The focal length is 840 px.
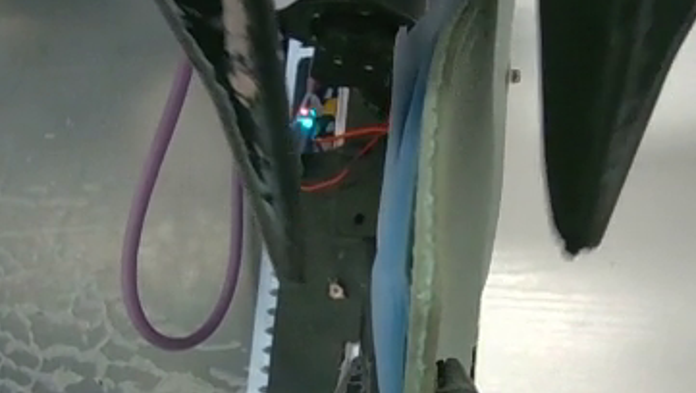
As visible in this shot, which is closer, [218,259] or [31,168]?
[218,259]

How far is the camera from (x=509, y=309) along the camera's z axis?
1.387ft

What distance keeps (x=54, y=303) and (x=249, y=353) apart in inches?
5.78

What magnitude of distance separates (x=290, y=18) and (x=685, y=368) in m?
0.241

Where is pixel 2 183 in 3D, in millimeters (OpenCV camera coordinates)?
(-230, -7, 584)

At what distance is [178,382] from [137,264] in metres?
0.081

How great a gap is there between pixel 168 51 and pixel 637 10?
48.3 centimetres

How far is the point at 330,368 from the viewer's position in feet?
1.473

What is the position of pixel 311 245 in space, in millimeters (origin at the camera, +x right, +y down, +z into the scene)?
(-19, 28, 470)

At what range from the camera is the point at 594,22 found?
0.347 ft

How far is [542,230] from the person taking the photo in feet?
1.395

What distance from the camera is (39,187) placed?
1.870 feet

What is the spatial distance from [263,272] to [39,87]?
0.225 metres

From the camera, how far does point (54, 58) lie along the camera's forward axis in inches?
23.41

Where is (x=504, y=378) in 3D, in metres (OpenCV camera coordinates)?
(0.080, 0.093, 0.414)

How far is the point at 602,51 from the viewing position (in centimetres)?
10.6

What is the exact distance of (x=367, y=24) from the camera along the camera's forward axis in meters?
0.355

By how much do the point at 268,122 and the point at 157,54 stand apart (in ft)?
1.538

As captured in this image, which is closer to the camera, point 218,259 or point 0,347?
point 218,259

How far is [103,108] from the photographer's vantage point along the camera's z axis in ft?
1.855
